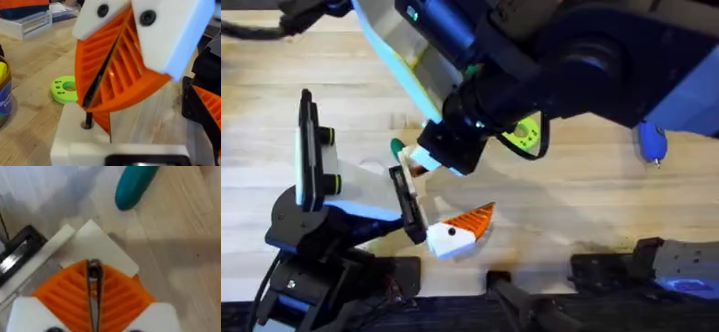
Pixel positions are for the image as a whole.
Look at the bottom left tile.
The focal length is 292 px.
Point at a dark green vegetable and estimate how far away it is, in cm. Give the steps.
Position in the image: (140, 175)
Endpoints: (126, 167), (150, 182)
Size in pixels = sqrt((150 - 126)^2 + (182 - 167)^2) = 28 px
Actual size ≈ 3.4 cm
Distance = focal length * actual size / size in pixels = 292 * 3.4 / 28 = 35.5 cm
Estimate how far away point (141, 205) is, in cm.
37.1
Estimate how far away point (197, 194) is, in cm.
36.1
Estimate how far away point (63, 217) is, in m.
0.39
